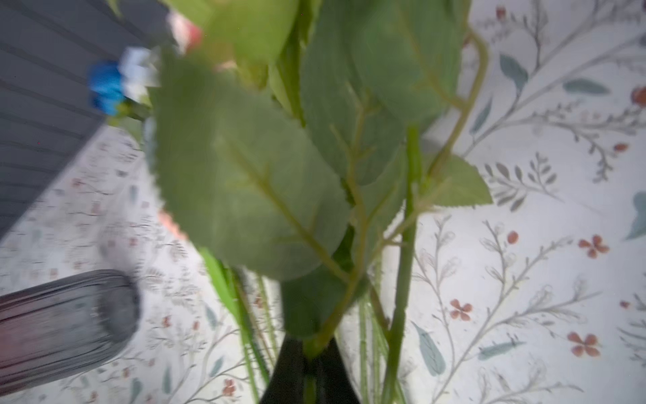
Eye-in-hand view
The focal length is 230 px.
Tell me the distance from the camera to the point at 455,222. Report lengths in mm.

around 165 mm

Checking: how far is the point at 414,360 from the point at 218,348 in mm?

around 189 mm

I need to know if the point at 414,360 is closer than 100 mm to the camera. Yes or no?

no

